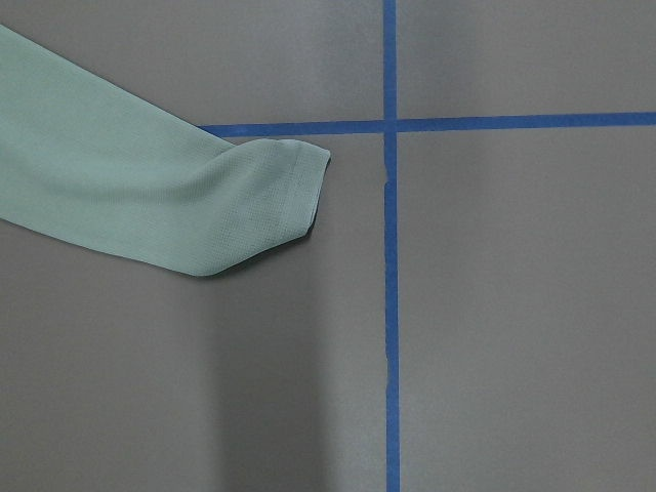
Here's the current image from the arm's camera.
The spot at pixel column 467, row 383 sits thirty-six centimetres from the camera.
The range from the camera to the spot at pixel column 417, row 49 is thirty-seven centimetres.
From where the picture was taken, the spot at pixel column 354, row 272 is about thirty-seven centimetres away.
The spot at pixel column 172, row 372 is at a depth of thirty-eight centimetres.
